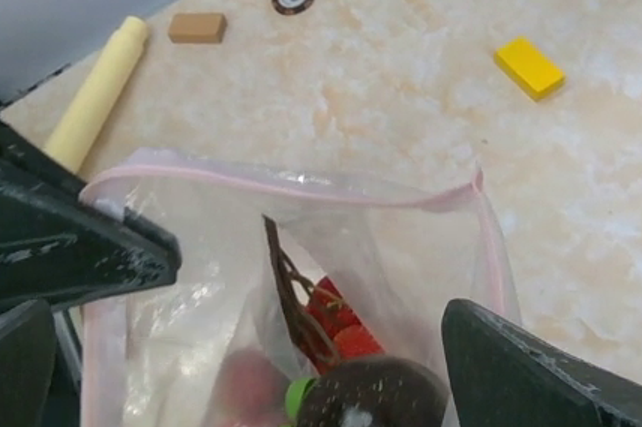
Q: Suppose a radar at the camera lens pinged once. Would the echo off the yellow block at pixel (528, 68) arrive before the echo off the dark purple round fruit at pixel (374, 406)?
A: no
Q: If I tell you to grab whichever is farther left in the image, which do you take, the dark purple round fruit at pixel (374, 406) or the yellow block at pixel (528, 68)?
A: the dark purple round fruit
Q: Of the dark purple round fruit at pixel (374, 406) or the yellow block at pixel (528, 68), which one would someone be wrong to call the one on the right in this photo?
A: the dark purple round fruit
